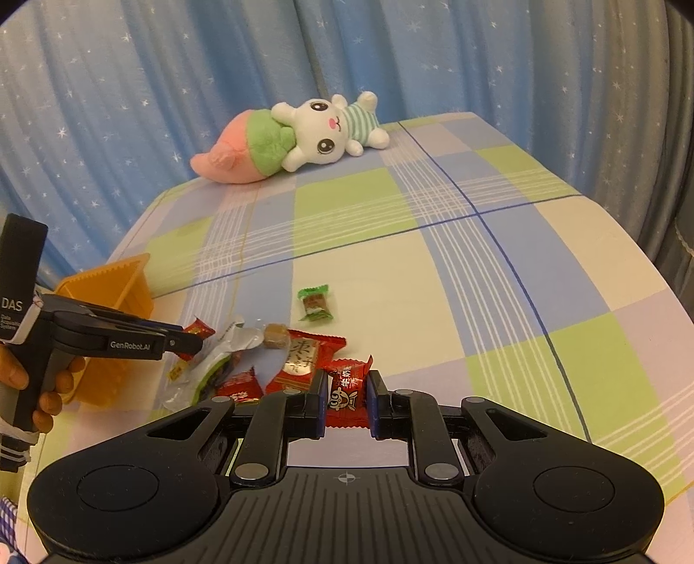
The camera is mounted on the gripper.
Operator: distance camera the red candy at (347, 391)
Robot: 130 mm
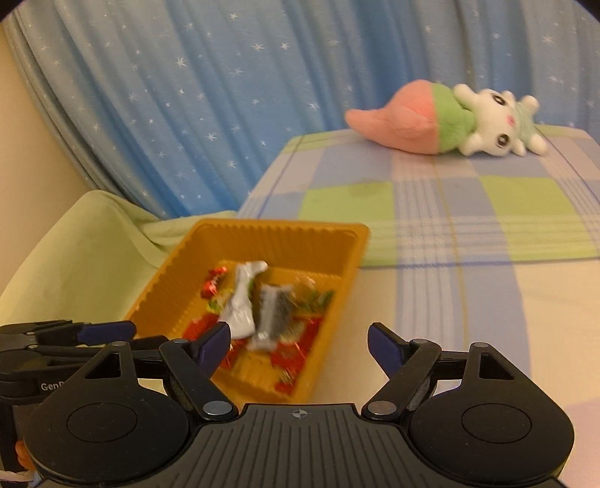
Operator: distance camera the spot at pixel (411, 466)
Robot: 38 mm
